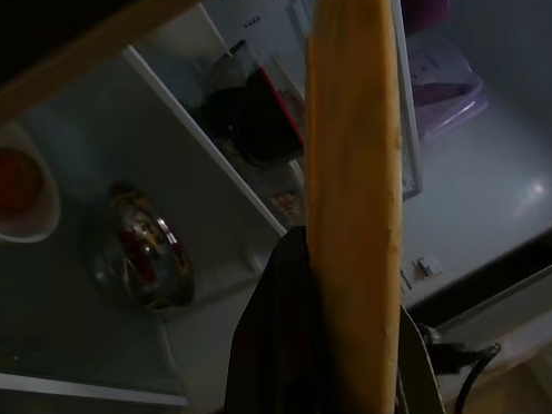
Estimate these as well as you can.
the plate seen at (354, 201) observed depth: 6.2 centimeters
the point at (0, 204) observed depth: 40.8 centimeters
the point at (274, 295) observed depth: 7.8 centimeters
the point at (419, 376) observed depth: 6.7 centimeters
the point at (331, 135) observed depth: 7.1 centimeters
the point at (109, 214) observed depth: 55.2 centimeters
